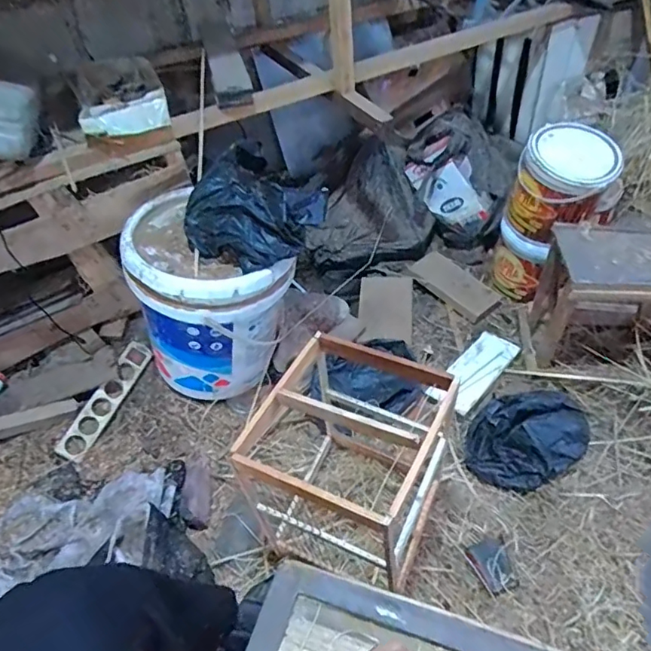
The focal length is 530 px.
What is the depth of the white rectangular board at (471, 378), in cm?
111.1
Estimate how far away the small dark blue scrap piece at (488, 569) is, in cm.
86.0
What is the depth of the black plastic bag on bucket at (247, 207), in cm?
87.5
